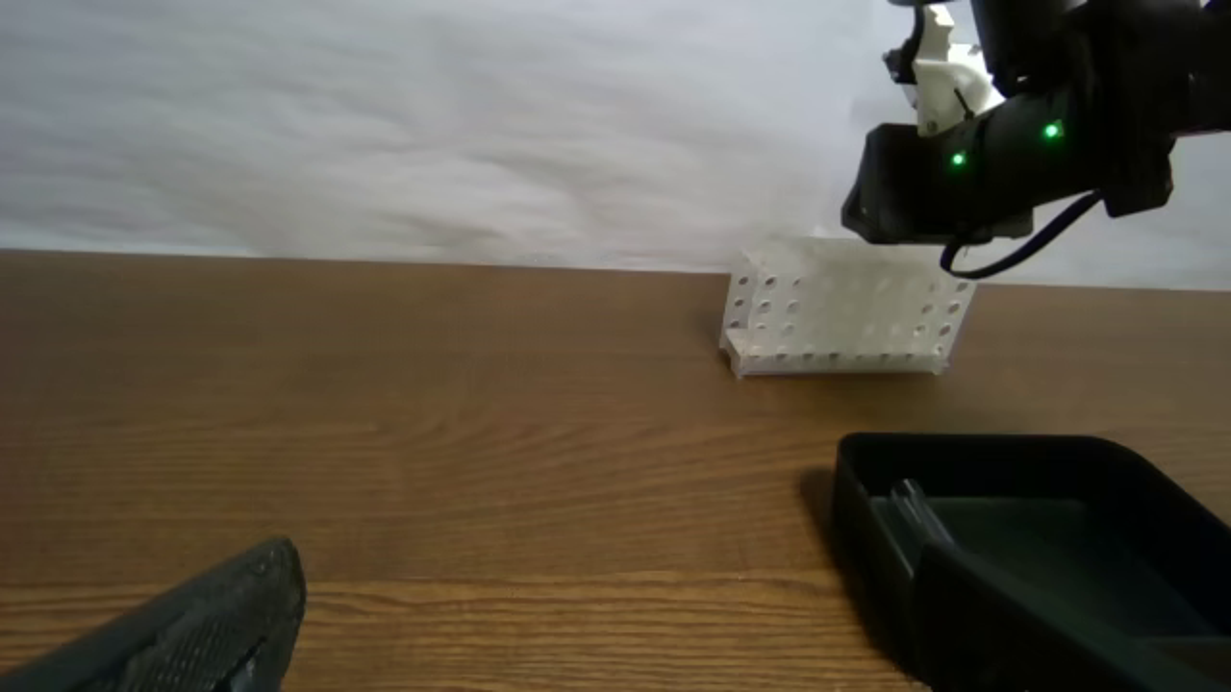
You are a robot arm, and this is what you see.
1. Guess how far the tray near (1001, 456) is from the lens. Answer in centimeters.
36.1
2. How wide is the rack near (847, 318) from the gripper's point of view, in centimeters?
10.4
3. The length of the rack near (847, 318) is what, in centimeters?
18.6
